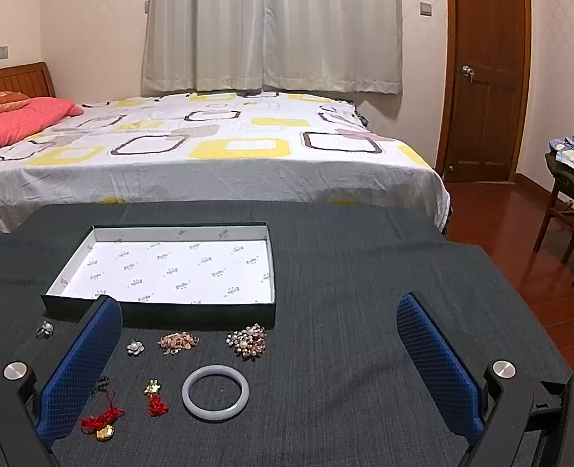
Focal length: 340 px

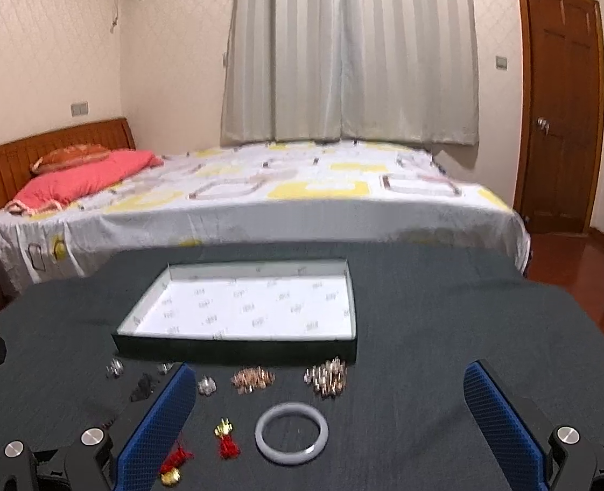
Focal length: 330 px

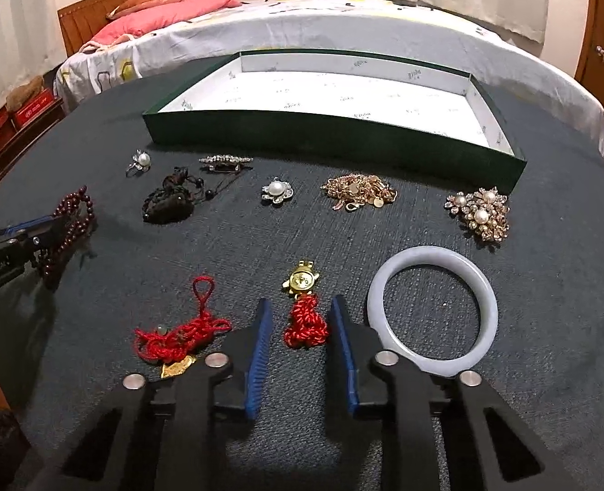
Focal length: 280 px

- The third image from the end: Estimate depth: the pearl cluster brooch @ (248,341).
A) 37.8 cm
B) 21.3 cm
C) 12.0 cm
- A)
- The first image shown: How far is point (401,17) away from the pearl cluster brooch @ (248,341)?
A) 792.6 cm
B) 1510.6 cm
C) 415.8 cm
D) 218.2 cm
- D)
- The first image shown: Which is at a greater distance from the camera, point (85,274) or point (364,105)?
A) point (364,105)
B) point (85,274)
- A)
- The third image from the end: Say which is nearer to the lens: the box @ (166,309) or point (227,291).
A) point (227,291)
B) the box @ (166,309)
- B)
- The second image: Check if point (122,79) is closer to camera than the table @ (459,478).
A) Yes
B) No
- B)
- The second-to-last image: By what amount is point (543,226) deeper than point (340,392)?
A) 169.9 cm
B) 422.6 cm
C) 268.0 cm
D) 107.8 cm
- A)
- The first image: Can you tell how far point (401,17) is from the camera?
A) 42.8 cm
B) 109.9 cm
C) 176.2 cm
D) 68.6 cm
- C)
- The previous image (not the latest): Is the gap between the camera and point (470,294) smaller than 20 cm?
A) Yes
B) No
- B)
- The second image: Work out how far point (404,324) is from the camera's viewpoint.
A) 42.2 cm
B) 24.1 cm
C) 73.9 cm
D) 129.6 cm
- A)
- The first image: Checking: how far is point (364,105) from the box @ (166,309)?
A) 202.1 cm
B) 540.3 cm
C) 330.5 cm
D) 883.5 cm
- A)
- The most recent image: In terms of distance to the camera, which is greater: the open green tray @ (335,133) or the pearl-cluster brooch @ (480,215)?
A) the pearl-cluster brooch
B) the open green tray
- B)
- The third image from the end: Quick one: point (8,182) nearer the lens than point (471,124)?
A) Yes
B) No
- A)
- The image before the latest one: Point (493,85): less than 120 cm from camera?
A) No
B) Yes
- A)
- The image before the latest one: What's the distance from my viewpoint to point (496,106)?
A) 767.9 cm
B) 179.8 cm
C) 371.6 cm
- B)
